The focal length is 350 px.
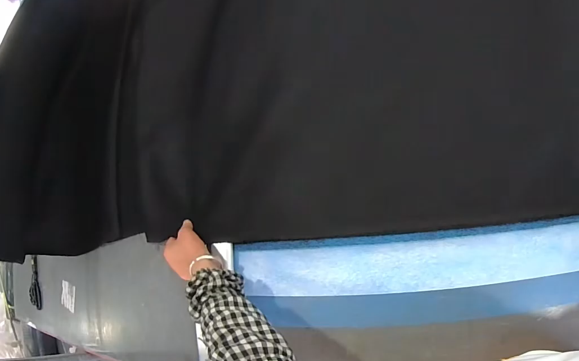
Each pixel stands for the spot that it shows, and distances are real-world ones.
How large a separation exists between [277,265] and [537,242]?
1.449ft

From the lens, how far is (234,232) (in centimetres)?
63.1

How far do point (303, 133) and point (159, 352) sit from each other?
22.60 inches

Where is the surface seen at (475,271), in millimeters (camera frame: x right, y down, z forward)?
(284, 145, 471)

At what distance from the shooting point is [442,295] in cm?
48.3

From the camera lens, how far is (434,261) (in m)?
0.500

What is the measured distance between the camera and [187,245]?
584mm

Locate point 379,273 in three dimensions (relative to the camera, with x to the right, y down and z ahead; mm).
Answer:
(141, 150, 527)

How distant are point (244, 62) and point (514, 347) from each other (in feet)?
2.419

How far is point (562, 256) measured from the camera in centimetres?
41.6

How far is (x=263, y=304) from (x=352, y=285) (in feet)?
0.548

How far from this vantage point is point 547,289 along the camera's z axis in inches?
16.64

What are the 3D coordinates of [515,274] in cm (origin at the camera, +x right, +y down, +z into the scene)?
(34.3, 15.0, 44.0)

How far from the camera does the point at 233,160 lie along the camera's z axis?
0.669m

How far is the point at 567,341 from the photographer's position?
1.209 ft

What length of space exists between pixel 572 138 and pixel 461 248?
273 millimetres

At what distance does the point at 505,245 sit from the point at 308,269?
12.84 inches

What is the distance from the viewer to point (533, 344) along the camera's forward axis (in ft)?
1.296
